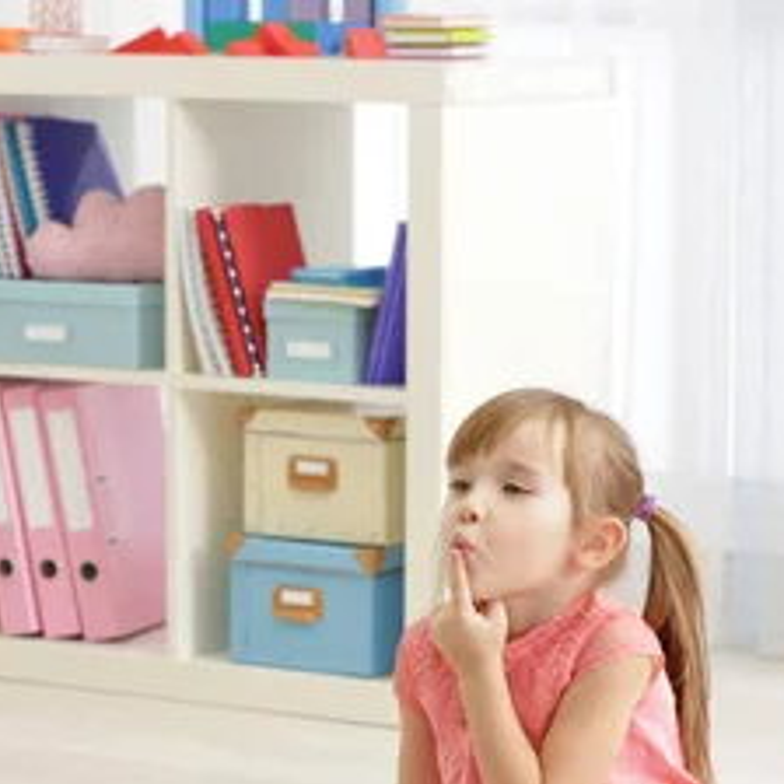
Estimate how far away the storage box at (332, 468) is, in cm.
589.2
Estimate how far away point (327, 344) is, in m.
5.826
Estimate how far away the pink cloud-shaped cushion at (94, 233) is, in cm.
613.0
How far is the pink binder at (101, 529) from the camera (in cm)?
628.0
